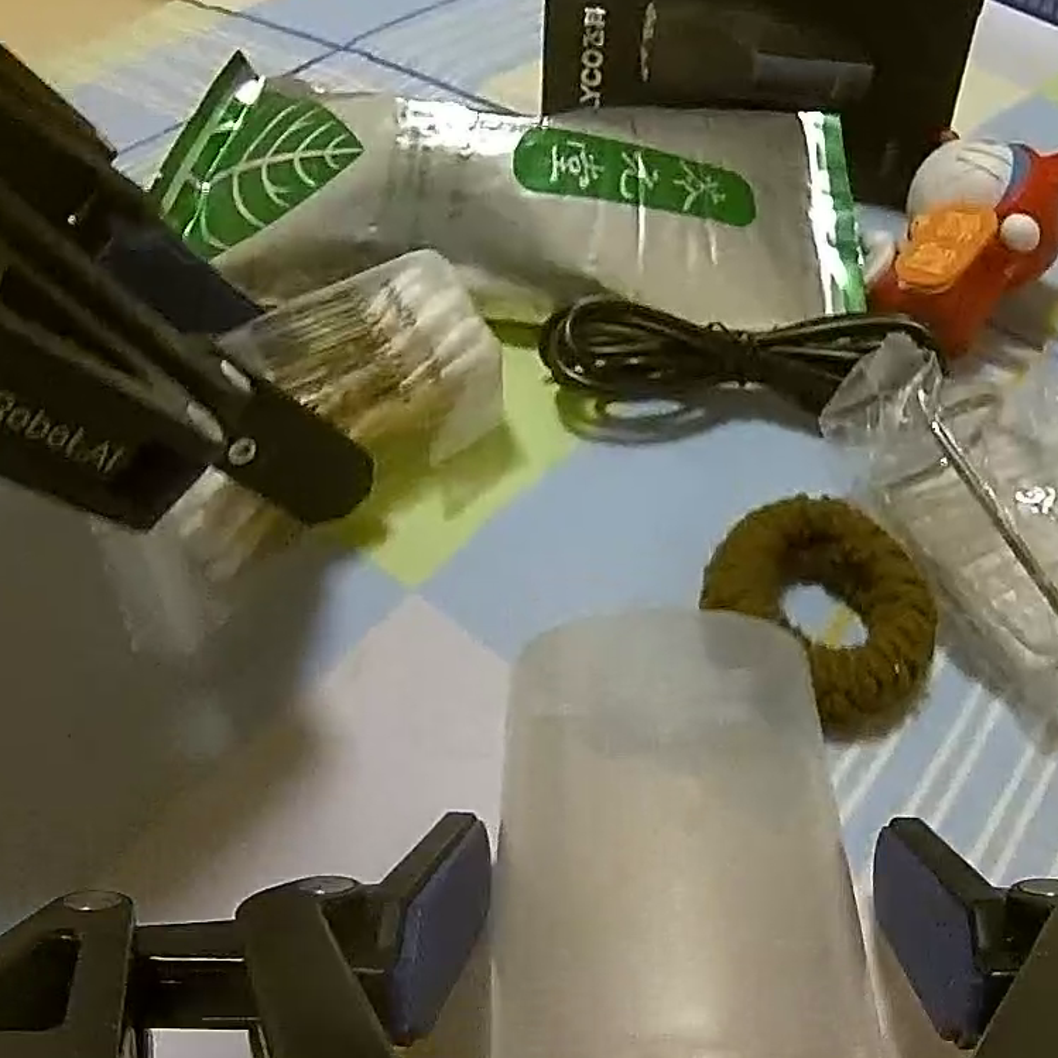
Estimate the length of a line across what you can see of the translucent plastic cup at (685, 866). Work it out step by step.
True span ≈ 4.3 cm
Edge pixels: (496, 869), (845, 864)
Apparent span = sqrt((845 - 496)^2 + (869 - 864)^2) = 349 px
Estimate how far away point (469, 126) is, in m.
0.244
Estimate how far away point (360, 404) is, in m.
0.201
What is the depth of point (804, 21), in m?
0.274
